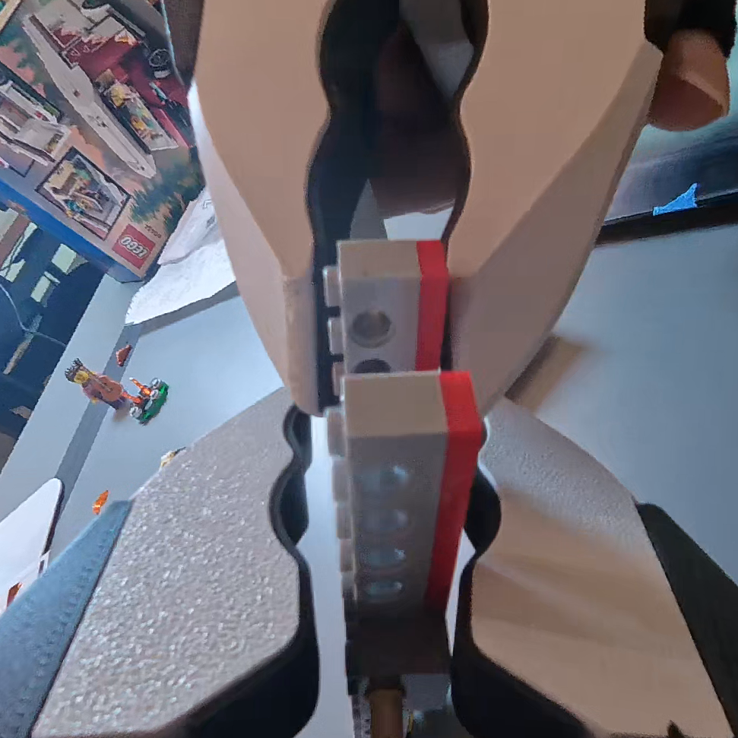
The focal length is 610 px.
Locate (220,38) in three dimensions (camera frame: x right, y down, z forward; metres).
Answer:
(-0.023, -0.051, 0.103)

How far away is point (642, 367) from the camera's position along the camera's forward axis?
0.187 meters

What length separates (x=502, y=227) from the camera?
3.27 inches

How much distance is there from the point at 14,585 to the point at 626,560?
437 millimetres

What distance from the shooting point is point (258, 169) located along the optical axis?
9.5 centimetres

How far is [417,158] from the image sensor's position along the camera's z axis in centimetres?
15.5

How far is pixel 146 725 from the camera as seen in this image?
0.197 feet

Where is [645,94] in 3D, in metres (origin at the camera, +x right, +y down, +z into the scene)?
(0.037, -0.036, 0.085)

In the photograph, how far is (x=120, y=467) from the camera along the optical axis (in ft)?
1.354

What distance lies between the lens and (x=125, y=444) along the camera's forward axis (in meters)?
0.429

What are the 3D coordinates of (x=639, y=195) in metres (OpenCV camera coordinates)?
(0.094, -0.058, 0.215)

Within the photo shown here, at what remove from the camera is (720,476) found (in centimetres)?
15.2

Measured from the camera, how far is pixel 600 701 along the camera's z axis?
61 mm
